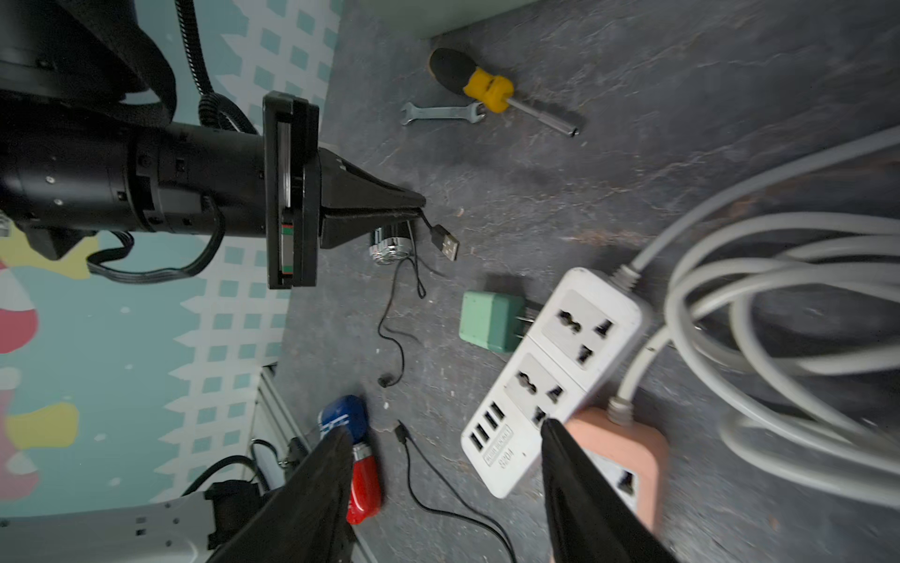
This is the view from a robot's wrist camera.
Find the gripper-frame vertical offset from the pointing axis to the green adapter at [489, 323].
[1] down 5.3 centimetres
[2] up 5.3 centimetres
1
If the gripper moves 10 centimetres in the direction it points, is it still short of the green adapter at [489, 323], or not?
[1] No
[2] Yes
2
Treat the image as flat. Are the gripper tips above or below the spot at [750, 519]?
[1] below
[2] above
2
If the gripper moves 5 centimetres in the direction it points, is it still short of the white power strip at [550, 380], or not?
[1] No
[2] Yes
2
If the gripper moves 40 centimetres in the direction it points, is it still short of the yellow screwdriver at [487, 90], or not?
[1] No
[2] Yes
1
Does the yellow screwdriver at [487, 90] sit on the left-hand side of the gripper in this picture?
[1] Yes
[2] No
2
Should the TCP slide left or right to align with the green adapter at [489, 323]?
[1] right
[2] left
1
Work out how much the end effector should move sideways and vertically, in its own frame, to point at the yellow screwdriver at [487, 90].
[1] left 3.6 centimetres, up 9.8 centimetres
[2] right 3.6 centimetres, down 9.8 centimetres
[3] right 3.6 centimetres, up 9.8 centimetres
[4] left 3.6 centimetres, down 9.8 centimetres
3
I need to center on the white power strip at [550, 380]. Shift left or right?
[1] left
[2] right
2
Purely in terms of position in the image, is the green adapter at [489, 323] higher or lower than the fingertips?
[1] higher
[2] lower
1
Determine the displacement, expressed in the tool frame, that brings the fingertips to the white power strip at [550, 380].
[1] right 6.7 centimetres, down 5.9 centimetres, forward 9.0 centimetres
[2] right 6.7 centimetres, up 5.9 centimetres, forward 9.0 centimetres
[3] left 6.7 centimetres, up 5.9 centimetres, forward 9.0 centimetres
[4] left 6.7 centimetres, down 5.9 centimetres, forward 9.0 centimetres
1
